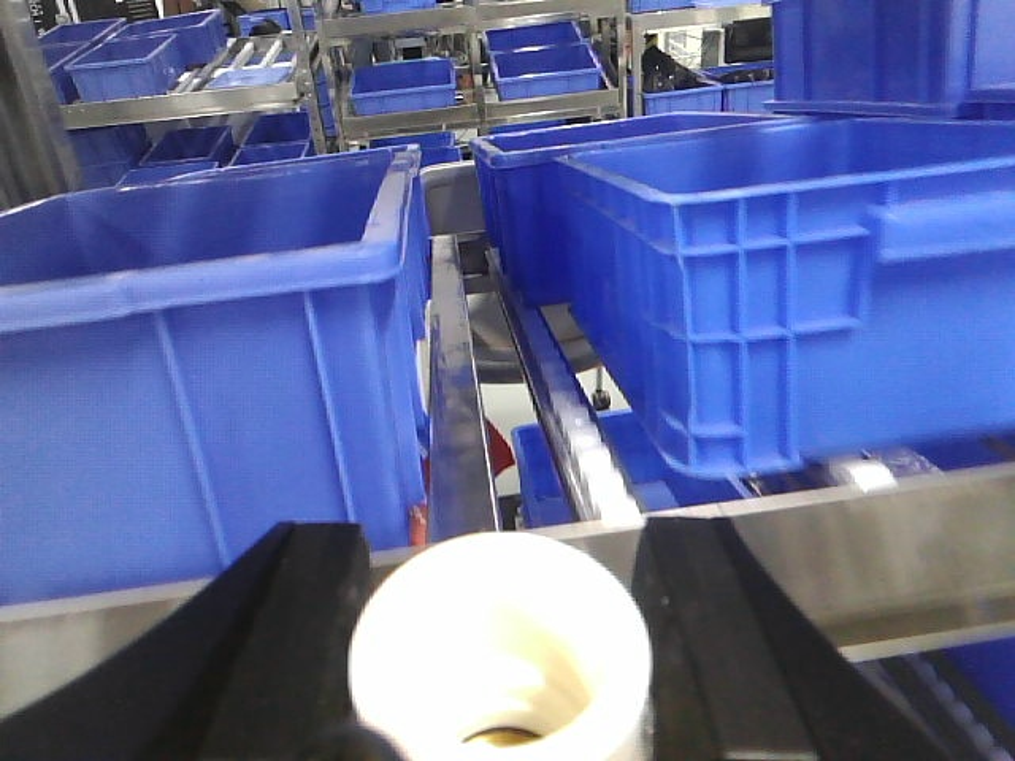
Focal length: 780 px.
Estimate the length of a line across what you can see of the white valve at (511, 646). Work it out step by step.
Real size ≈ 3.7 cm
Edge pixels: (349, 646), (649, 646)
Size in the image = 649 − 349 = 300 px
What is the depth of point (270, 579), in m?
0.10
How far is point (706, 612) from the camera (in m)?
0.09
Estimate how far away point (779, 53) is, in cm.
112.9
